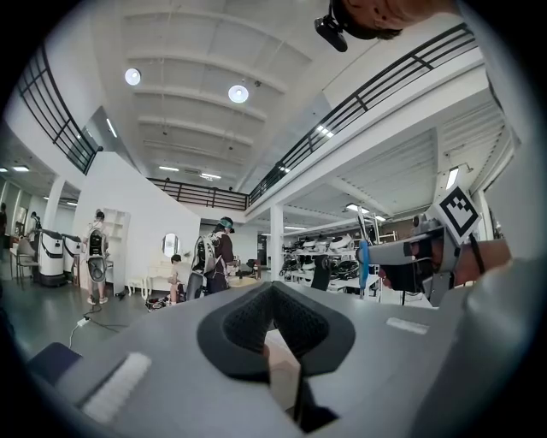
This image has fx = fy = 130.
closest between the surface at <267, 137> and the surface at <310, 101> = surface at <310, 101>
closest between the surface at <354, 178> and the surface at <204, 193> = surface at <354, 178>
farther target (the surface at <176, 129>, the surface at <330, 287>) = surface at <176, 129>
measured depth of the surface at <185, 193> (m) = 4.58
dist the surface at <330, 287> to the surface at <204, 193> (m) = 5.48
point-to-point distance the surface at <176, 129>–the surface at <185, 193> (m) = 3.29
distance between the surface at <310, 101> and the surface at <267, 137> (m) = 2.32
